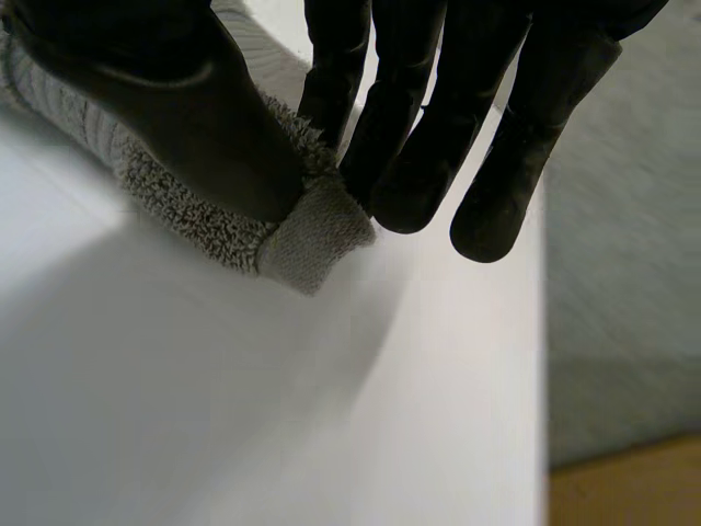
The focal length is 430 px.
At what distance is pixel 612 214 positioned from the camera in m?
0.588

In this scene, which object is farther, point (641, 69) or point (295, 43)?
point (641, 69)

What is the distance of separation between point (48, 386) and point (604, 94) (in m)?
0.619

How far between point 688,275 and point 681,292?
1.04 inches

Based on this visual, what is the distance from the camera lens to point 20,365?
12.3 centimetres

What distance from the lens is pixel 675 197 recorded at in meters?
0.546

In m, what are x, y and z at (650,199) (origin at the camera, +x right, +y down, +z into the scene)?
(0.397, -0.078, 0.560)

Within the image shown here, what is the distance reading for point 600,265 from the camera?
24.62 inches

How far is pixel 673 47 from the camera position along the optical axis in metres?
0.481

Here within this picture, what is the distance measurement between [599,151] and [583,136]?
30 mm

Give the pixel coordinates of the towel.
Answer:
[163,203]

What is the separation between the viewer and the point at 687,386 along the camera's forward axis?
645 mm

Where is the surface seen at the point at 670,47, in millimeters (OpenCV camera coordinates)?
(365, -239, 482)

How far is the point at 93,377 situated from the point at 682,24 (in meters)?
0.631

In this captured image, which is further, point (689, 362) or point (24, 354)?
point (689, 362)

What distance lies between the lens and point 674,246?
1.875 feet

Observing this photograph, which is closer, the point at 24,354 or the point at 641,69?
the point at 24,354

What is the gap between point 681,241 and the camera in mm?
565
